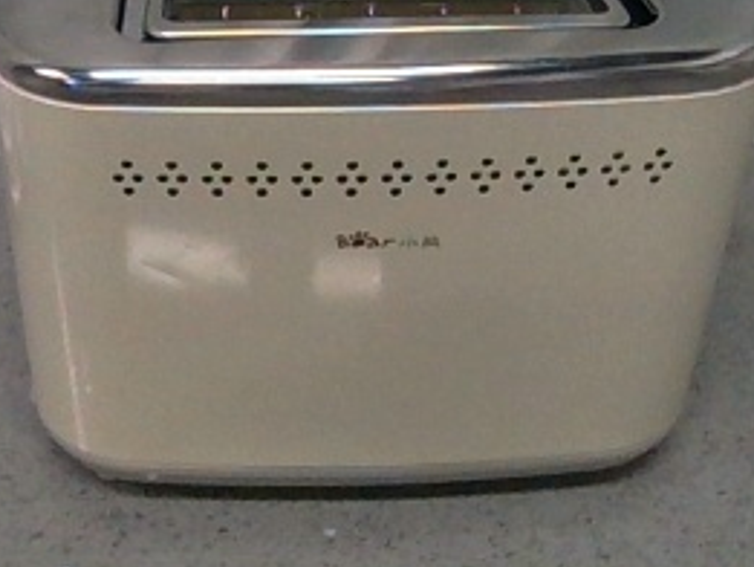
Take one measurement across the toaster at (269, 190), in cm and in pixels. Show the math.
Real size ≈ 23.4 cm
Edges: (7, 190), (735, 190)
Apparent size = 735 − 7 = 728 px
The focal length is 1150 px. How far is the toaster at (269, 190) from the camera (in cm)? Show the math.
Depth = focal length × real size ÷ apparent size = 1150 × 23.4 ÷ 728 = 37.0 cm
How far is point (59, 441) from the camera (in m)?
0.42
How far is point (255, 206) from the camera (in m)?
0.35
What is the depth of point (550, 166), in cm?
34.8
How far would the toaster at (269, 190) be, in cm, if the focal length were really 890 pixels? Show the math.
Depth = focal length × real size ÷ apparent size = 890 × 23.4 ÷ 728 = 28.6 cm
